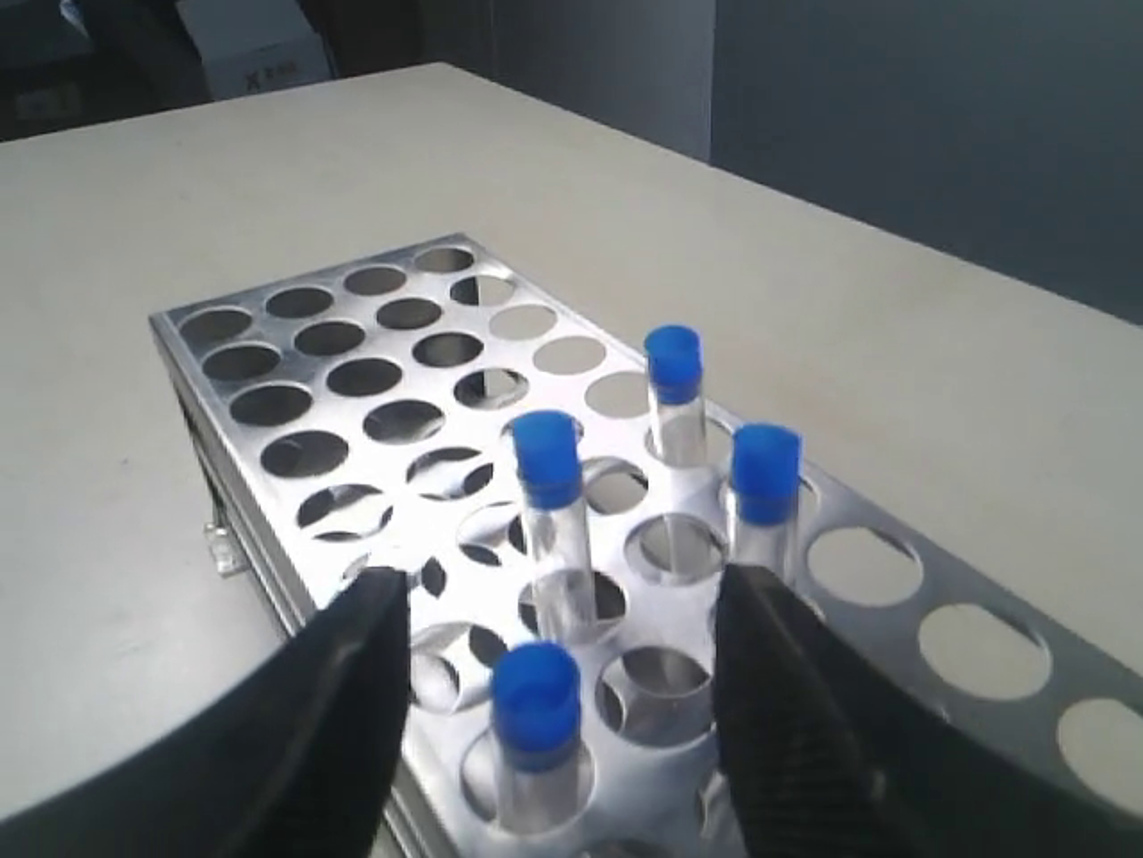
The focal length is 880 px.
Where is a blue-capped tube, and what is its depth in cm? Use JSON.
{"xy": [545, 437], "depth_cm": 15.6}
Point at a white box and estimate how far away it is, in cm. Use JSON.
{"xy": [259, 45], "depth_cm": 146.1}
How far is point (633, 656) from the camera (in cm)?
16.3
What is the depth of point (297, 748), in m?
0.07
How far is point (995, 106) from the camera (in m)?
0.76
